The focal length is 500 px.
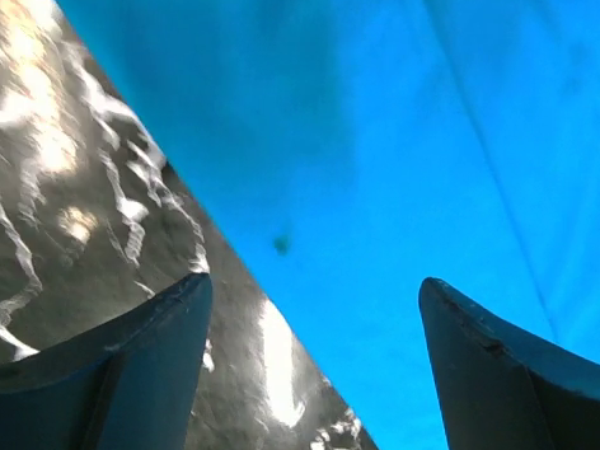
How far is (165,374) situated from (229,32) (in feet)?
0.337

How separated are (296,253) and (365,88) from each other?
73 mm

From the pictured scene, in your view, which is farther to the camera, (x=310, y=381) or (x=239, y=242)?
(x=310, y=381)

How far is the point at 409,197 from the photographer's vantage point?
0.662 ft

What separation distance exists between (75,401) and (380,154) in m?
0.142

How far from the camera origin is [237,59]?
0.159 meters

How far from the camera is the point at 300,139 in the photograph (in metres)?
0.177

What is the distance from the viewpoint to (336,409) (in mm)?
276

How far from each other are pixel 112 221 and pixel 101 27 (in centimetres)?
6.8

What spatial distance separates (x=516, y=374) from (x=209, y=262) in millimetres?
144

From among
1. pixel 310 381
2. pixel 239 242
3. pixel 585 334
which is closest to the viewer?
pixel 239 242

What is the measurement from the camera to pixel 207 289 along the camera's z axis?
147mm

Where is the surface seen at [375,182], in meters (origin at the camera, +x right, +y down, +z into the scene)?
(0.030, -0.017, 0.194)

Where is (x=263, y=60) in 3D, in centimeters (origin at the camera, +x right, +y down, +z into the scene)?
(-1.2, -5.3, 16.0)

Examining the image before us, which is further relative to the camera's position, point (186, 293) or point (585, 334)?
point (585, 334)

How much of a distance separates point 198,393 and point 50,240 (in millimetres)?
106

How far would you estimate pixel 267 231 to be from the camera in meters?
0.198

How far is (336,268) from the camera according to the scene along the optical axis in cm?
21.5

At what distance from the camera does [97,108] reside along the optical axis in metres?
0.161

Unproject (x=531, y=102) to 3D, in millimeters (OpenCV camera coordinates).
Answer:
(91, -48, 188)

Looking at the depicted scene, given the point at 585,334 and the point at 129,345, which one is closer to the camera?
the point at 129,345

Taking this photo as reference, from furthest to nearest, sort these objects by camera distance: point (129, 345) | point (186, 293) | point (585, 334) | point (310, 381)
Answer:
1. point (585, 334)
2. point (310, 381)
3. point (186, 293)
4. point (129, 345)

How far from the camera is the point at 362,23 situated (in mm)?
158
